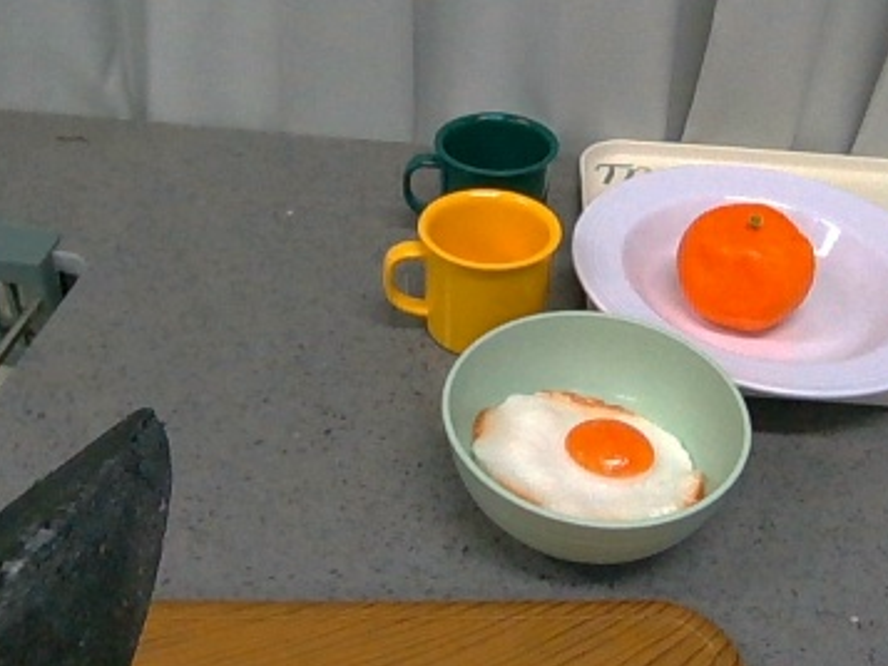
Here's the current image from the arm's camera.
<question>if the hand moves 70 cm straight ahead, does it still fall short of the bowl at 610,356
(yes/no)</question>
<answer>No</answer>
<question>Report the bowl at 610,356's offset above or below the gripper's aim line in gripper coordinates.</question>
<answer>It's 21.8 cm down in the gripper's frame.</answer>
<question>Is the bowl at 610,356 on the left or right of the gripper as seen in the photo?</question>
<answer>Right, judging by the image.</answer>
